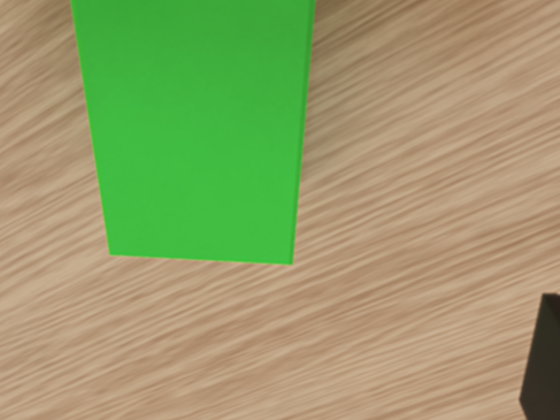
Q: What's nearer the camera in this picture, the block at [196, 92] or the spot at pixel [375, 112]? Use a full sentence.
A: Of the block at [196, 92] and the spot at pixel [375, 112], the one in front from the camera's view is the block at [196, 92].
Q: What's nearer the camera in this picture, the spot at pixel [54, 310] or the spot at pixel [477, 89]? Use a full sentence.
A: Of the spot at pixel [54, 310] and the spot at pixel [477, 89], the one in front from the camera's view is the spot at pixel [477, 89].
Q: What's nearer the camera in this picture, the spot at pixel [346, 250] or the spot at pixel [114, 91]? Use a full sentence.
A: Of the spot at pixel [346, 250] and the spot at pixel [114, 91], the one in front from the camera's view is the spot at pixel [114, 91].
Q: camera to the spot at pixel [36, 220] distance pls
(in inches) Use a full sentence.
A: In this image, the depth of the spot at pixel [36, 220] is roughly 7.8 in.
